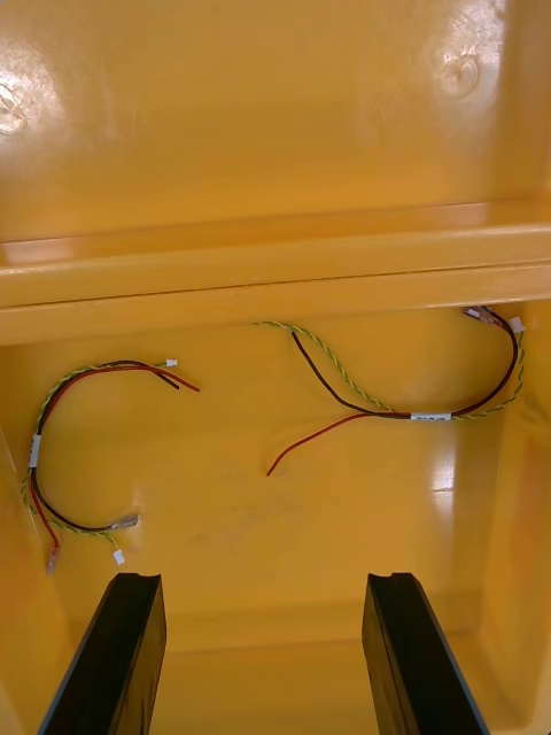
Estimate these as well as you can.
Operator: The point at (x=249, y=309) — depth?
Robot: ~0.177 meters
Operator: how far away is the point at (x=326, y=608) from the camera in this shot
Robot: ~0.325 meters
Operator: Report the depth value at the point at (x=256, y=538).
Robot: ~0.299 meters
